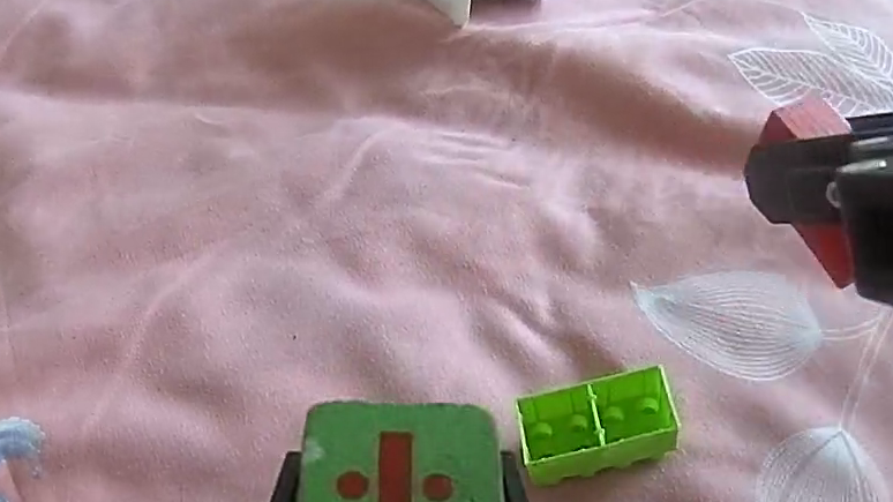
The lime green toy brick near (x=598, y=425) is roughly 0.026m across.
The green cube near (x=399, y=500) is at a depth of 0.098m.
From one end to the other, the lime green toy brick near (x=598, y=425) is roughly 0.045m.
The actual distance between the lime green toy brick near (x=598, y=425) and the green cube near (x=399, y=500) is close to 0.105m.
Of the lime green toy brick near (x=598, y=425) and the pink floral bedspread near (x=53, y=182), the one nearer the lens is the lime green toy brick.
